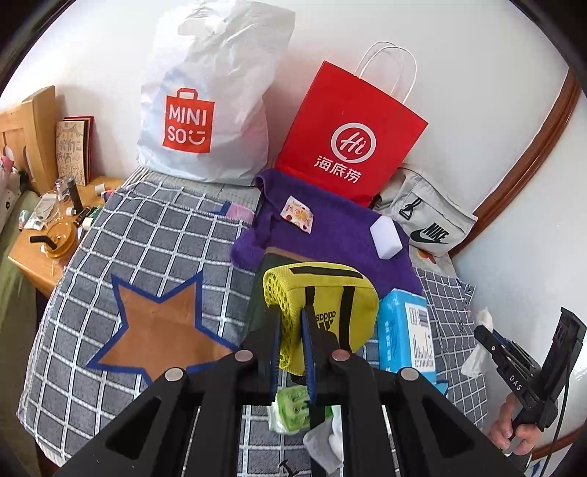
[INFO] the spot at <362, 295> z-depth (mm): 147
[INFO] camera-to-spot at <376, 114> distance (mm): 319
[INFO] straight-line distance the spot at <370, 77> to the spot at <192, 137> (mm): 381
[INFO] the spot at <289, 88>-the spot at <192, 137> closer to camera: spot at <192, 137>
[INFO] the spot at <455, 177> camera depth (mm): 526
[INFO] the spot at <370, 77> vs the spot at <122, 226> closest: spot at <122, 226>
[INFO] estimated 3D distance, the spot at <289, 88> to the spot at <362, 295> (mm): 442
